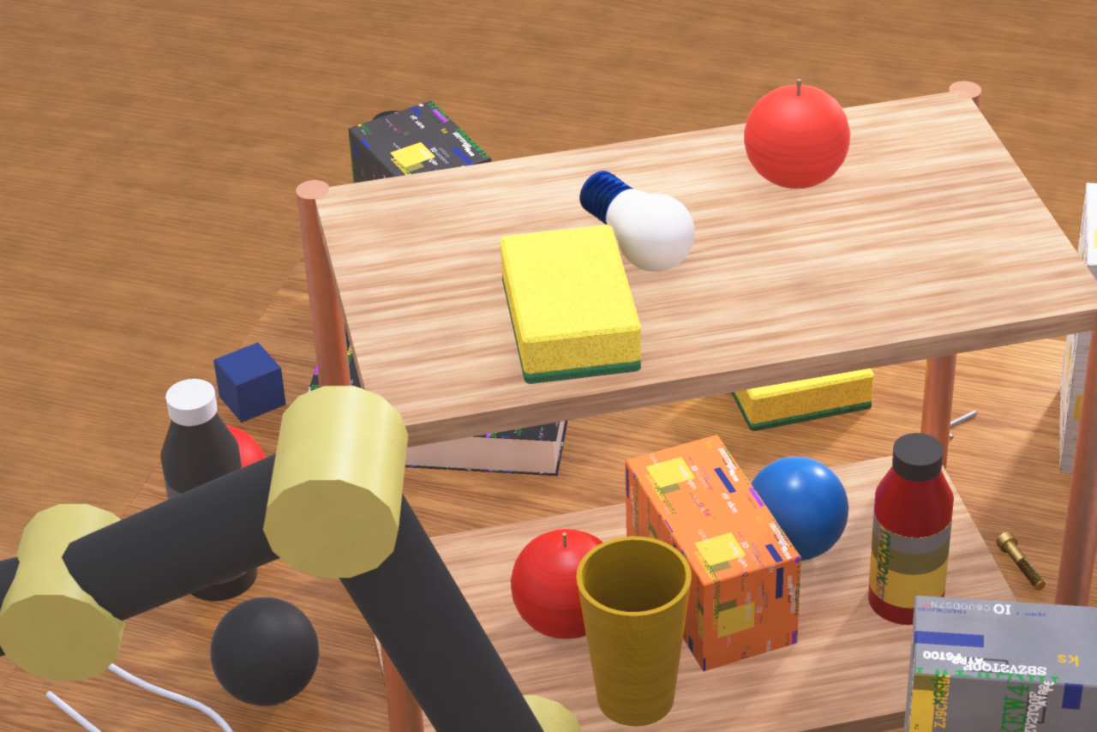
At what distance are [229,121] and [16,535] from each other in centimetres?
90.4

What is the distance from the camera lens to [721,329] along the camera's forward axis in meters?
1.27

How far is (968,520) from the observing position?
1.57 meters

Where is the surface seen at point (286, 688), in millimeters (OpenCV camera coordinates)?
(-159, 196, 1447)

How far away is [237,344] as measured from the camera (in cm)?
308.8

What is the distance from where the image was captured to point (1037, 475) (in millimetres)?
1622

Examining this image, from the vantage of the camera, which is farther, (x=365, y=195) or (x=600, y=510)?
(x=600, y=510)

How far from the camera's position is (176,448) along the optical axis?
1.48 metres

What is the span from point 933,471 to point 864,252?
0.580ft

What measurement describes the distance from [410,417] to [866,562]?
43.3 centimetres

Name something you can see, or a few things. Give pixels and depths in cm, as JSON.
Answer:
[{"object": "block", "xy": [249, 382], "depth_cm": 167.7}, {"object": "cup", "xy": [634, 639], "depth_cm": 137.8}]

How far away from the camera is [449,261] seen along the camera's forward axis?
1325mm

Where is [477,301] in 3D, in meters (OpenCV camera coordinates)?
(-0.038, -0.035, 1.296)

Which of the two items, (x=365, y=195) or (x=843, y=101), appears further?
(x=843, y=101)

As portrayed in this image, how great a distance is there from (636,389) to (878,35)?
2496mm

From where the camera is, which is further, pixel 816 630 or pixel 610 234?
pixel 816 630

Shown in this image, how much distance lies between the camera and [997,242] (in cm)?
132.2

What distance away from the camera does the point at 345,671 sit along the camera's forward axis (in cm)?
149.9
